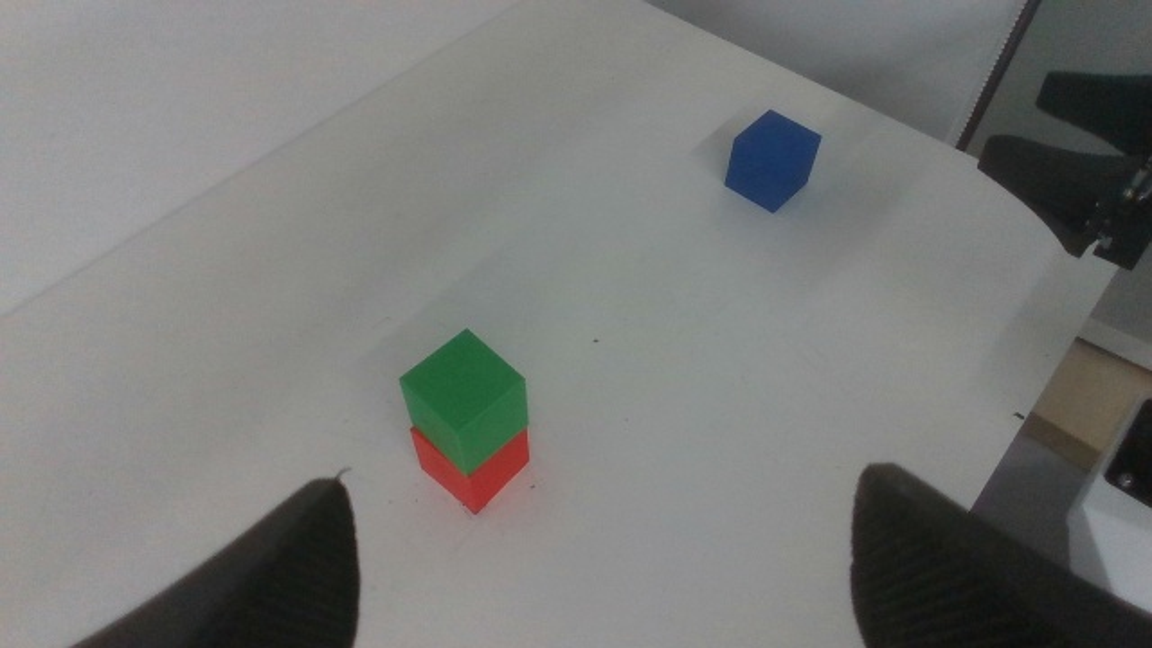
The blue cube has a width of 2.6 inches.
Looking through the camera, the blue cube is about 24.6 inches away.
